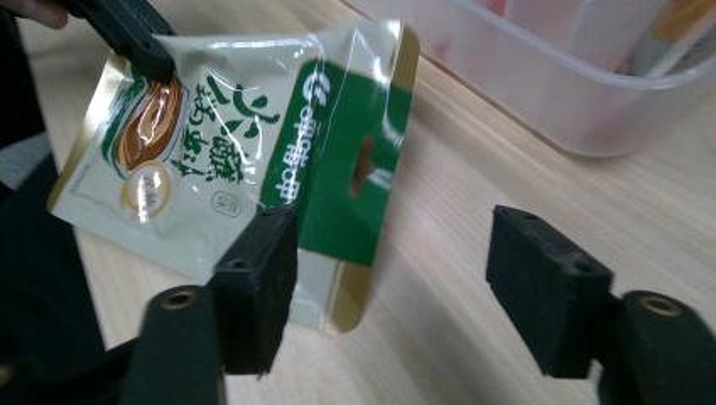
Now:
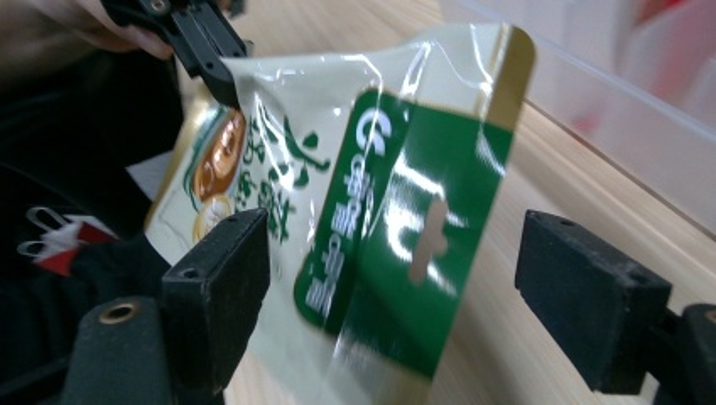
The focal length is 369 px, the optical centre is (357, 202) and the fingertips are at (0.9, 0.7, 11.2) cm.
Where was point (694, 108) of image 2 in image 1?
[510, 15]
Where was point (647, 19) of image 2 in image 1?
out of view
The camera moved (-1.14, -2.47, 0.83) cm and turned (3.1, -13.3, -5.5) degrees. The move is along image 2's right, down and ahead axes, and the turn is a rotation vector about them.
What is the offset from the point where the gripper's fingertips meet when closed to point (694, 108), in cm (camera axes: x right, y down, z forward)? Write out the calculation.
In image 1: (510, 15)
Lens distortion: small
Corrected for the turn = (510, 15) rotated by (-3.1, 13.3, 5.5) degrees = (637, 36)
Shift in y = 36 − 108 = -72 px
Pixels from centre = 36 − 202 = -166 px
Depth = (focal length × move down − pixels from centre × move ahead) / shift = (369 × (-2.47) − (-166) × 0.83) / (-72) = (-911.43 − (-137.78)) / (-72) = -773.65 / (-72) = 10.7 cm
Right of the camera = (x − centre x) × depth / focal length = (694 − 357) × 10.7 / 369 = 9.8 cm
Down from the camera = (y − centre y) × depth / focal length = (108 − 202) × 10.7 / 369 = -2.7 cm
From the fingertips = (right, down, depth) − fingertips = (9.8, -2.7, 10.7) − (0.9, 0.7, 11.2) = (8.9, -3.4, -0.5) cm
Between the fingers? no
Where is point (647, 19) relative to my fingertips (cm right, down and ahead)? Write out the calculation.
In image 1: out of view, so can't triangulate
Depth by eye ≈ 11.7 cm
Right of the camera = (x − centre x) × depth / focal length = (647 − 357) × 11.7 / 369 = 9.2 cm
Down from the camera = (y − centre y) × depth / focal length = (19 − 202) × 11.7 / 369 = -5.8 cm
From the fingertips = (right, down, depth) − fingertips = (9.2, -5.8, 11.7) − (0.9, 0.7, 11.2) = (8.3, -6.5, 0.5) cm
Between the fingers? no
